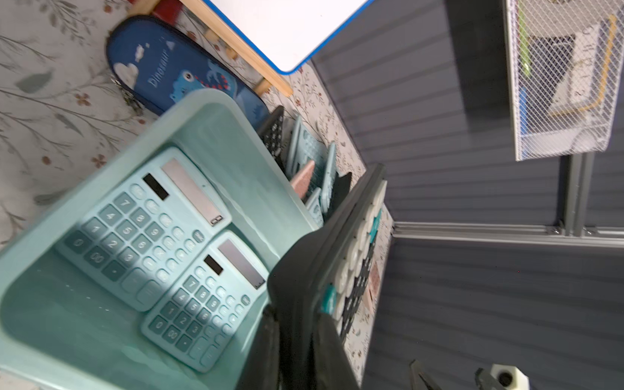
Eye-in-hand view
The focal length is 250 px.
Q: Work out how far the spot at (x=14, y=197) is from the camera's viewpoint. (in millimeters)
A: 206 mm
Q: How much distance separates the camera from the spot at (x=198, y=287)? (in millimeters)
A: 314 mm
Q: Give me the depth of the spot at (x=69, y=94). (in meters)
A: 0.237 m
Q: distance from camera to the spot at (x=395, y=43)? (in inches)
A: 20.8 in
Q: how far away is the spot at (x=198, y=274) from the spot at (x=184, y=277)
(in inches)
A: 0.7 in
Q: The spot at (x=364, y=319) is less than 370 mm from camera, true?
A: No
